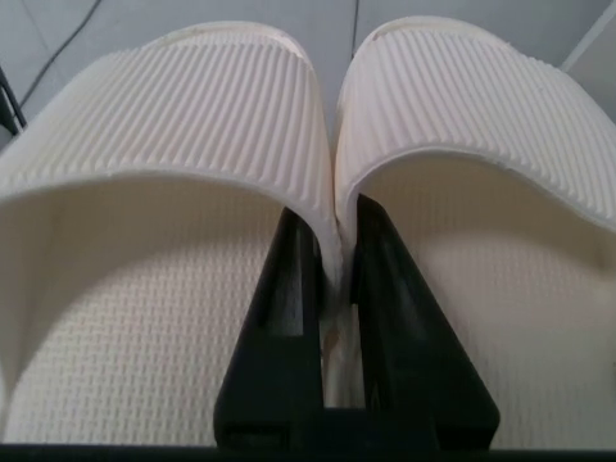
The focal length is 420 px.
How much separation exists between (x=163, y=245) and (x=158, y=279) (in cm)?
1.0

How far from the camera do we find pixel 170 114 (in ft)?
0.35

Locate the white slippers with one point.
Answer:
(172, 128)

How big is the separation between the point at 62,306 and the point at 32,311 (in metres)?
0.01

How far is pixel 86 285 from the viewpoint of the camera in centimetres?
12.4

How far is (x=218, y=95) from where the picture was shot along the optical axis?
11.6 cm

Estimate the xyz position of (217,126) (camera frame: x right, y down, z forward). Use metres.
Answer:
(-0.023, -0.026, 0.104)

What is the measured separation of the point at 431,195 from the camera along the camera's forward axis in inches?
4.99

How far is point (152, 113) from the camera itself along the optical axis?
0.11 m

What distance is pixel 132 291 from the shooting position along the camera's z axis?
0.12 m

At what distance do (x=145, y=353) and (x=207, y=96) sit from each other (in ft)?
0.23

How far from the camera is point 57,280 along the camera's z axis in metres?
0.13

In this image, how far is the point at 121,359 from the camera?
0.11 m

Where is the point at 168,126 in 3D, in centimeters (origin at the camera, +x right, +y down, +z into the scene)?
(-3.5, -2.6, 10.3)
